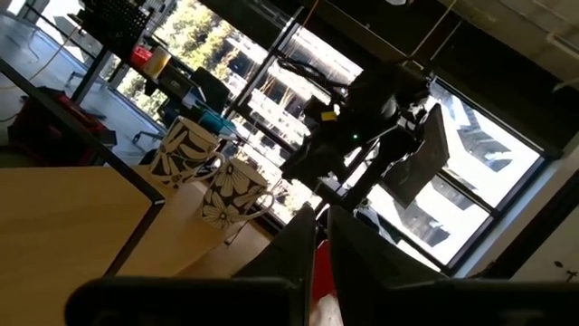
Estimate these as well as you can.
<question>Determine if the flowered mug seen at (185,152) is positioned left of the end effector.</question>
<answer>Yes.</answer>
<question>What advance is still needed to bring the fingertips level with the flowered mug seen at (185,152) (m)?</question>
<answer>0.361</answer>
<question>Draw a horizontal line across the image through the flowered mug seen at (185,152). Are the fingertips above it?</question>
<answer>No.</answer>
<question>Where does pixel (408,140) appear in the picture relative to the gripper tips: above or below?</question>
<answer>Above.</answer>
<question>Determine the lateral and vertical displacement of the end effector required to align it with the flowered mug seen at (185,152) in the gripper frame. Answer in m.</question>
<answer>0.186 left, then 0.087 down</answer>
